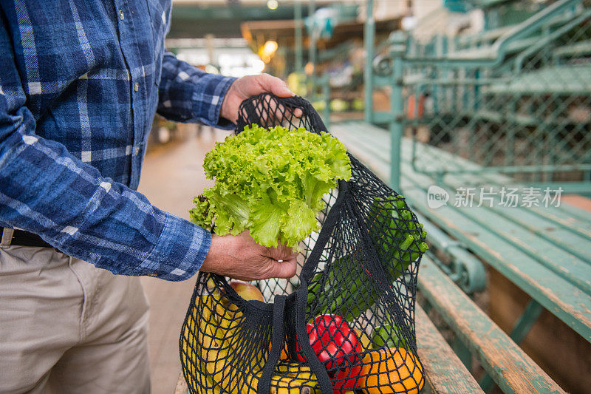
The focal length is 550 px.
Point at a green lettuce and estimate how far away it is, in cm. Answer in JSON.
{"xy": [270, 183], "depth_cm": 80.2}
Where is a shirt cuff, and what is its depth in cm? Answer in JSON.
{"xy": [176, 250], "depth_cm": 76.2}
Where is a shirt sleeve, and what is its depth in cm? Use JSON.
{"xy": [191, 94], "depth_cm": 109.1}
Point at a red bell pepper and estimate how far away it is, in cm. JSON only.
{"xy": [335, 349], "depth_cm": 81.2}
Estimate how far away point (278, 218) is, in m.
0.818
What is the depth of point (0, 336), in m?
0.822
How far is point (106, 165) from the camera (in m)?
0.863
